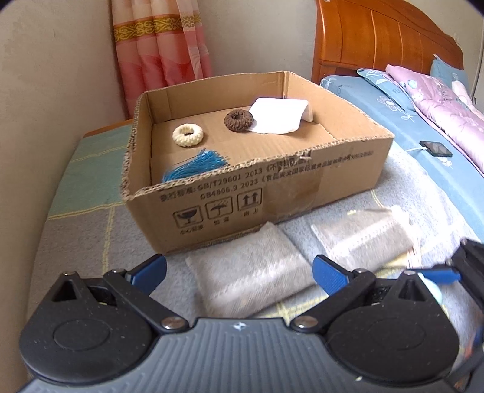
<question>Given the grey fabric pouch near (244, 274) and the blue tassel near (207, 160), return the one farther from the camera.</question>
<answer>The blue tassel.</answer>
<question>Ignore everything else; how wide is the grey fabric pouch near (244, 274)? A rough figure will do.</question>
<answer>Looks like 8 cm.</answer>
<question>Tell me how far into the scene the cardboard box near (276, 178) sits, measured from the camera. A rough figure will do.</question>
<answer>Looks like 17 cm.</answer>
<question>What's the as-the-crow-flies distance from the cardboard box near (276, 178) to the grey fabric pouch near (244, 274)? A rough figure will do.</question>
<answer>Somewhere around 8 cm.</answer>
